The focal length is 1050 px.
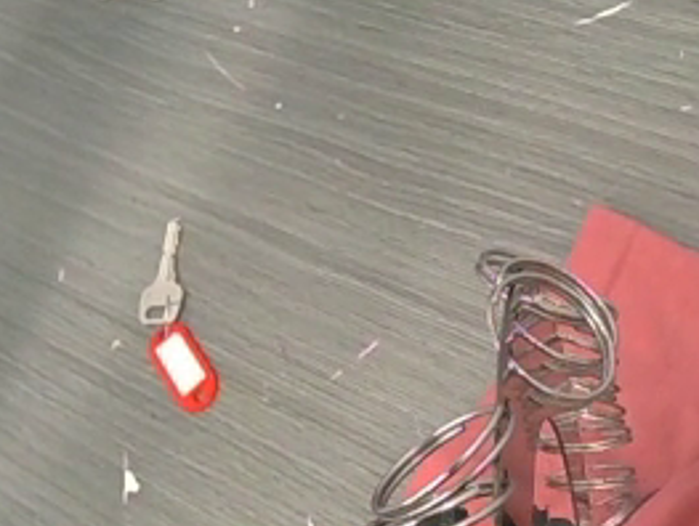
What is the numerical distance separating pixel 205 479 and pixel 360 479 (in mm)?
76

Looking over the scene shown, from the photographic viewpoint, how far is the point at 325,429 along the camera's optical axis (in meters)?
0.440

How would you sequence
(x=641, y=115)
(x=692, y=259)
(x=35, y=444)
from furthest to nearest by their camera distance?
(x=35, y=444) → (x=641, y=115) → (x=692, y=259)

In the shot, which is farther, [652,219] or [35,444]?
[35,444]

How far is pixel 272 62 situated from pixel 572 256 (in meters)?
0.195

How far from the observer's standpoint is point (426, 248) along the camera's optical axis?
0.449m

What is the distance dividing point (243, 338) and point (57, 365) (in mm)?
106

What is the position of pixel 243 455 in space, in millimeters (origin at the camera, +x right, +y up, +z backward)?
(-45, -83, -455)

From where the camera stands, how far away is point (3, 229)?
57.9cm

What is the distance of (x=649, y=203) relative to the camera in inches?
15.99

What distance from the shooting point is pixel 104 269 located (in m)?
0.534

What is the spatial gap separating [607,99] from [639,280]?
8.5cm

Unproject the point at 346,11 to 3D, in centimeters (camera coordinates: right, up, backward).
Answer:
(0.1, 11.7, -51.9)

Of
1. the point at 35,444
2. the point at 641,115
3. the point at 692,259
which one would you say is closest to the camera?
the point at 692,259

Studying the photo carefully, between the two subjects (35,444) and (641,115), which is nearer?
(641,115)

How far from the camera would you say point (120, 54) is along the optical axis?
583 mm

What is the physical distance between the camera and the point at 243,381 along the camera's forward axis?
469mm

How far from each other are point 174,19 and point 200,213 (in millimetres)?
116

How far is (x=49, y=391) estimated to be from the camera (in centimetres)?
52.2

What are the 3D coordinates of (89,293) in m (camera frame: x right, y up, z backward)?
(-0.124, -0.017, -0.533)

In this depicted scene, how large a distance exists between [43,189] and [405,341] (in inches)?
9.24

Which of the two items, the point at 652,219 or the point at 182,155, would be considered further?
the point at 182,155

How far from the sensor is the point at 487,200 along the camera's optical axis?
1.453ft
